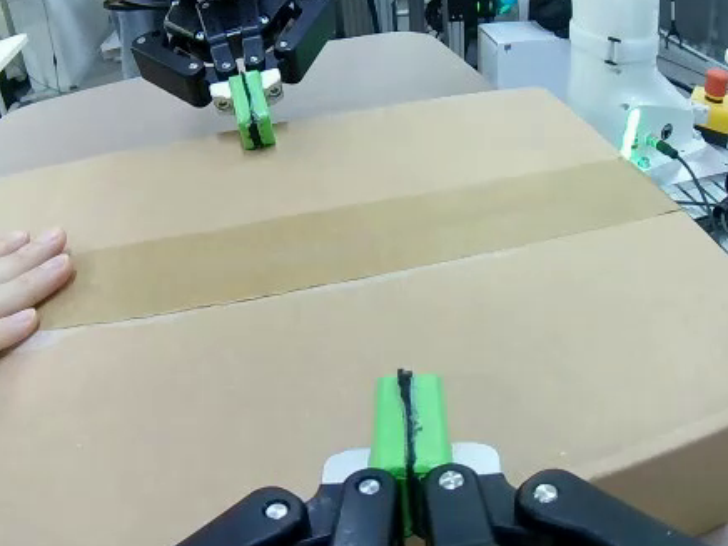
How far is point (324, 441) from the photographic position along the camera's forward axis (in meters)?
0.171

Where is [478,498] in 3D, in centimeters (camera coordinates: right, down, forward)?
(2.0, 4.0, 10.0)

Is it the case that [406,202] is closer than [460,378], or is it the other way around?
[460,378]

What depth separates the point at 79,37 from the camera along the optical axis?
3.663m

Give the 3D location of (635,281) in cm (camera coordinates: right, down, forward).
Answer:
(10.1, 0.4, 21.0)

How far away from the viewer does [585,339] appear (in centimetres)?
19.2

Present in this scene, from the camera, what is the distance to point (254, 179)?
0.288 meters

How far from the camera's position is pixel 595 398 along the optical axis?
173 millimetres

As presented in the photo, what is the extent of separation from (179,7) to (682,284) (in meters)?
0.318

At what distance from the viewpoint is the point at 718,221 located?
611mm

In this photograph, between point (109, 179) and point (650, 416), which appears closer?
point (650, 416)

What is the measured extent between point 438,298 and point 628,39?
563 millimetres

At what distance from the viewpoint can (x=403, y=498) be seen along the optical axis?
113mm

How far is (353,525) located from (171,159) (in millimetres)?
259

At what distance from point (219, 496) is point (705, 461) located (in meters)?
0.152

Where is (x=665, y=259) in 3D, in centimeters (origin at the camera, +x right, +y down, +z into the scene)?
(11.8, -0.4, 21.8)

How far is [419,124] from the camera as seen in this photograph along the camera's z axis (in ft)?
1.049

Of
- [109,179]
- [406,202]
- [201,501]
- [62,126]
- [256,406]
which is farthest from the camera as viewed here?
[62,126]

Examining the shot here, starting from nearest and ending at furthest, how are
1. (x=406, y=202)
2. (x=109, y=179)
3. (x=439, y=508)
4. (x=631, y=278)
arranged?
(x=439, y=508), (x=631, y=278), (x=406, y=202), (x=109, y=179)

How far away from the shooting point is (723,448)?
16.7cm

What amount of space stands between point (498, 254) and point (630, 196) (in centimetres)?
7.6

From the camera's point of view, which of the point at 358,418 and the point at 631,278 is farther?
the point at 631,278
